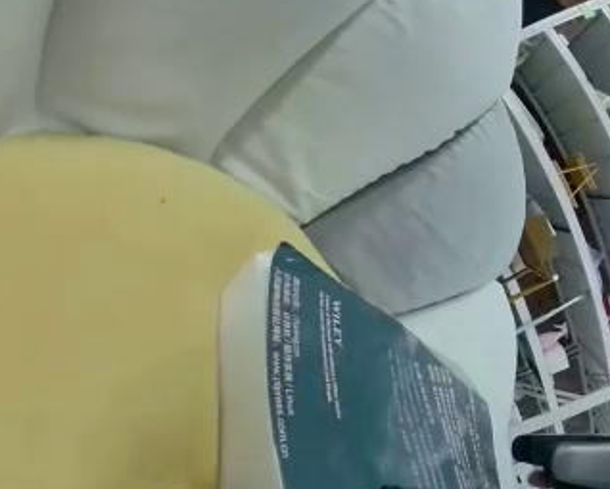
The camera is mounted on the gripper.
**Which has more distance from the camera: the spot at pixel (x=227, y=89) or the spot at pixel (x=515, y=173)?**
spot at pixel (x=515, y=173)

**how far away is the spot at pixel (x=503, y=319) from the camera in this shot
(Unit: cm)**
35

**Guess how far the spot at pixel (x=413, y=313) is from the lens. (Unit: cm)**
32

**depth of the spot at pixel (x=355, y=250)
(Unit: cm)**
28

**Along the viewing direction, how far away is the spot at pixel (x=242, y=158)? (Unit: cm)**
21

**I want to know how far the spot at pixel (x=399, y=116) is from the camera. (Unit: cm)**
24

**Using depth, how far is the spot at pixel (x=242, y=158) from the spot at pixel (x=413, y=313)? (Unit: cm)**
24

